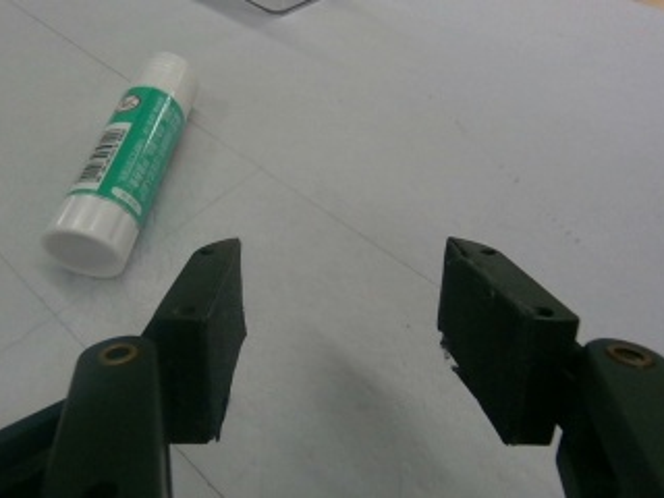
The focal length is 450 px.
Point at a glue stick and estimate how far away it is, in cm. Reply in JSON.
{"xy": [121, 164], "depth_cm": 14.5}
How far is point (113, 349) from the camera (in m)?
0.069
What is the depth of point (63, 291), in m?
0.145
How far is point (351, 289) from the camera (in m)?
0.153
